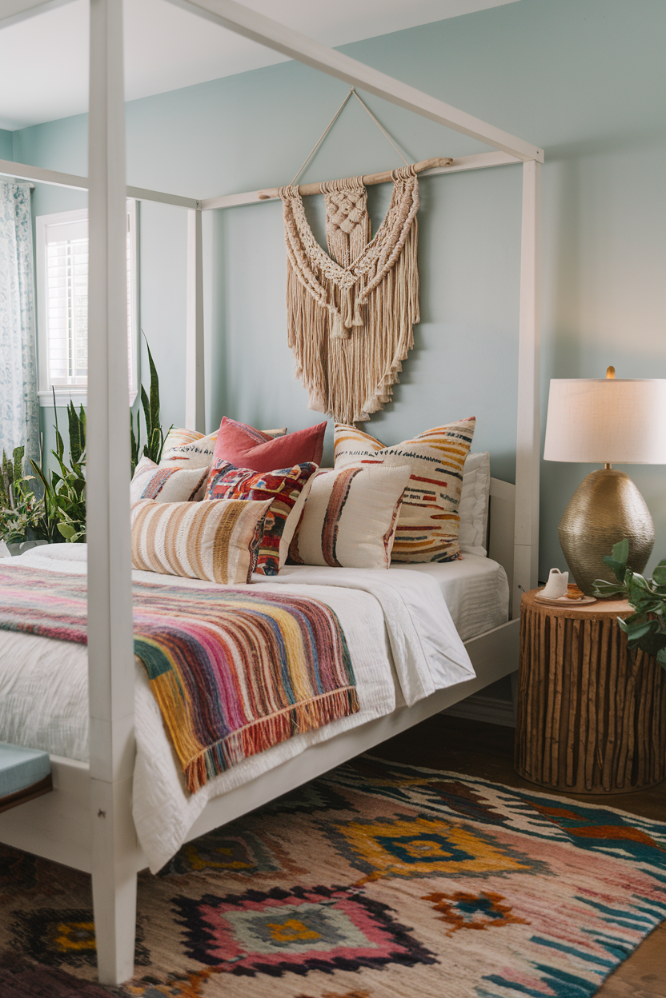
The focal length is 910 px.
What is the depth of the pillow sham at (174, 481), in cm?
325.2
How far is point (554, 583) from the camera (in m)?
2.893
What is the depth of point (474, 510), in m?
3.350
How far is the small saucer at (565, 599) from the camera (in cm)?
283.6
